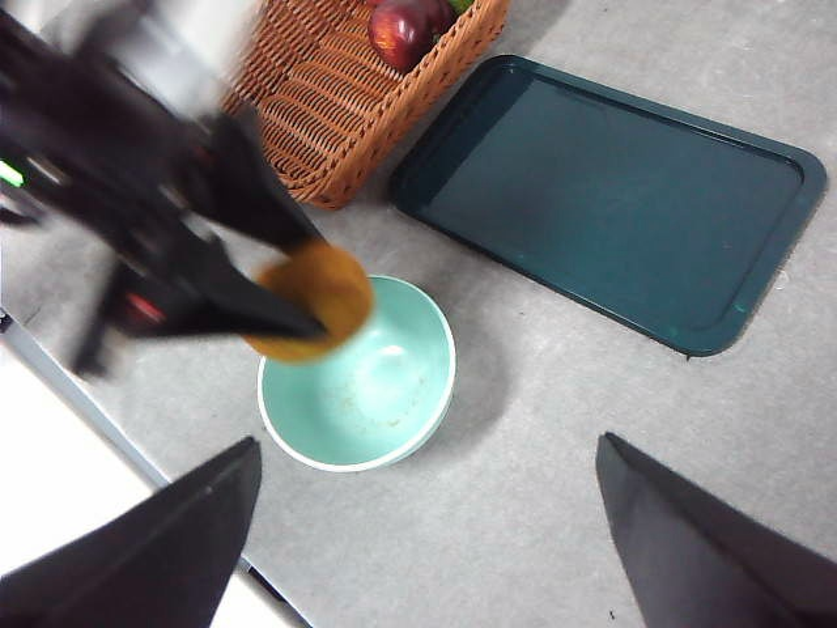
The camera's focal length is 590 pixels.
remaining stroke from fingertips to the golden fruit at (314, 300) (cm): 15
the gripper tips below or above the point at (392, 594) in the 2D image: above
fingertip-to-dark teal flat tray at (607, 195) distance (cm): 33
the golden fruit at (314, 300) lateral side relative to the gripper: left
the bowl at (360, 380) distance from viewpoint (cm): 40
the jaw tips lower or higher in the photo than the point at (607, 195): lower
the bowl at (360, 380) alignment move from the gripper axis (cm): 5 left, 12 down
